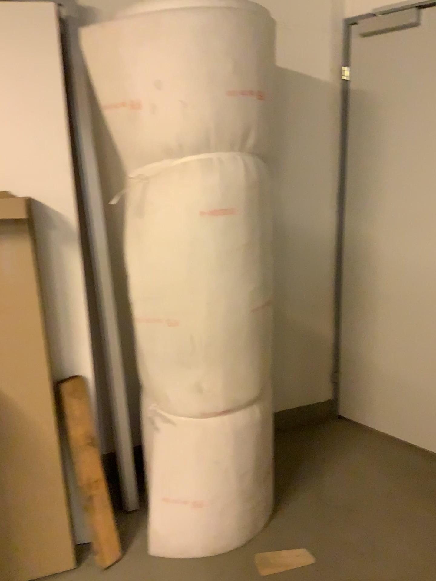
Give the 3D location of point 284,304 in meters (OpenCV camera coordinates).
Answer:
(0.36, 0.11, 2.61)

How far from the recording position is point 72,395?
6.06 feet

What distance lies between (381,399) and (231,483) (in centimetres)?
109

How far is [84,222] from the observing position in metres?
2.04

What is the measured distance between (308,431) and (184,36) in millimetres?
2124

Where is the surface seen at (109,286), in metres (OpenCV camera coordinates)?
(-0.50, 0.01, 2.23)

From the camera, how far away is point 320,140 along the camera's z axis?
97.1 inches

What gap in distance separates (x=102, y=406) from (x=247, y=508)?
2.47ft

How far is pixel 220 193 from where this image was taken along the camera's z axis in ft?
5.23

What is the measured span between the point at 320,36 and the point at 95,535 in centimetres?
240

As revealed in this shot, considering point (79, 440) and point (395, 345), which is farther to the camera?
point (395, 345)

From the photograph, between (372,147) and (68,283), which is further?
(372,147)

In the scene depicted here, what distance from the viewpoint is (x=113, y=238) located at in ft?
7.11

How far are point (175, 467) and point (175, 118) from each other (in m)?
1.26

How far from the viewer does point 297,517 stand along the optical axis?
2078 millimetres

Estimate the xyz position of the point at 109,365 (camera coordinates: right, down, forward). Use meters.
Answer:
(-0.49, 0.37, 2.21)

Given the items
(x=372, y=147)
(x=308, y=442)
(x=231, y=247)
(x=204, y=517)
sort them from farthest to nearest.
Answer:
1. (x=308, y=442)
2. (x=372, y=147)
3. (x=204, y=517)
4. (x=231, y=247)

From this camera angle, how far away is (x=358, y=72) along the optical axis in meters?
2.31

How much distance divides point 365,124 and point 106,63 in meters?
1.35

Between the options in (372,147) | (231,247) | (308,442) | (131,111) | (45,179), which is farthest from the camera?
(308,442)

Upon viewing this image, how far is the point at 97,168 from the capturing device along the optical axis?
6.47 feet

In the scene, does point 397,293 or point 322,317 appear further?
point 322,317

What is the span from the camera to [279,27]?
221 cm
